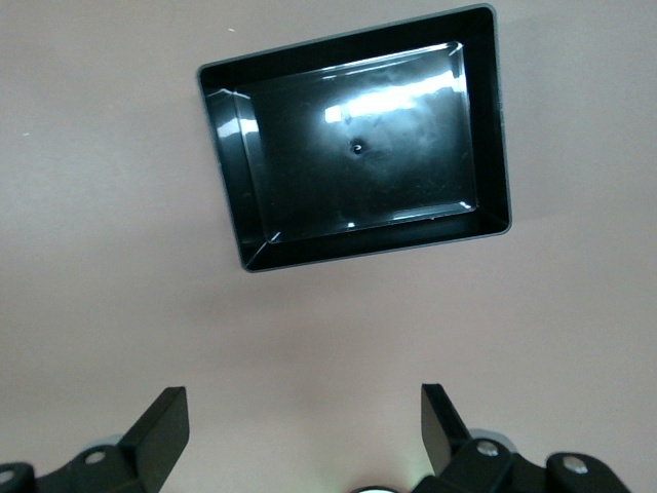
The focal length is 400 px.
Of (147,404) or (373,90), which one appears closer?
(373,90)

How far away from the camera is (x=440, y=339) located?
23.57 inches

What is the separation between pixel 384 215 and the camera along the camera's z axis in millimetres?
560

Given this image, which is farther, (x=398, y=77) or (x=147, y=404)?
(x=147, y=404)

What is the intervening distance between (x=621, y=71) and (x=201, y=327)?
675 mm

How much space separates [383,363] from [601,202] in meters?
0.380

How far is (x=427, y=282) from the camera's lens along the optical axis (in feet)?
1.898

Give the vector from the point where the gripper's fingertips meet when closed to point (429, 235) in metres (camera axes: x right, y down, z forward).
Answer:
(0.135, -0.075, 0.339)

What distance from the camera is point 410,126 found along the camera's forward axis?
1.727 feet

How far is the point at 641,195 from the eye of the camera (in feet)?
1.713

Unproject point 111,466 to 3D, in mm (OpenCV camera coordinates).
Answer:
(-55, 55, 99)

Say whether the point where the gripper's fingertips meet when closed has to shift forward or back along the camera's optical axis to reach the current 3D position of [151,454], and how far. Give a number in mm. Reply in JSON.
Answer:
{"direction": "back", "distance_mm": 45}

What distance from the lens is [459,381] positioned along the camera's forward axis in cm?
61.4

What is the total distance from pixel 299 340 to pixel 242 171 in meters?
0.271

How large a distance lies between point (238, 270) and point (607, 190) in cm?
52.4

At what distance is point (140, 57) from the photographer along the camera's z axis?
1.735 ft

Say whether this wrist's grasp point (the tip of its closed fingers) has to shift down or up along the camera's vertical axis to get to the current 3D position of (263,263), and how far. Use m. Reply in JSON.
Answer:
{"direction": "up", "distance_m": 0.040}

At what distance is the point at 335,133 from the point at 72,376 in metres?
0.599

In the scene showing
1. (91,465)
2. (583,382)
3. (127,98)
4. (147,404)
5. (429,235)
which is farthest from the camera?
(147,404)

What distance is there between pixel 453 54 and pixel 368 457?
2.057 ft

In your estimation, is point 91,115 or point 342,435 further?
point 342,435

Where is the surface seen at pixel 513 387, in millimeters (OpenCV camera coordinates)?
(282, 215, 609)

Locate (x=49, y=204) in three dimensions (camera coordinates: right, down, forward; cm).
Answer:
(-42.3, -6.5, 59.2)

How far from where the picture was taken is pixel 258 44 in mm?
516

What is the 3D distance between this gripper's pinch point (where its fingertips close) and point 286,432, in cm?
56.5

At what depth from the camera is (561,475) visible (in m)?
0.092

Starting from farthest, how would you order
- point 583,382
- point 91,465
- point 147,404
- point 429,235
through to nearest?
point 147,404, point 583,382, point 429,235, point 91,465
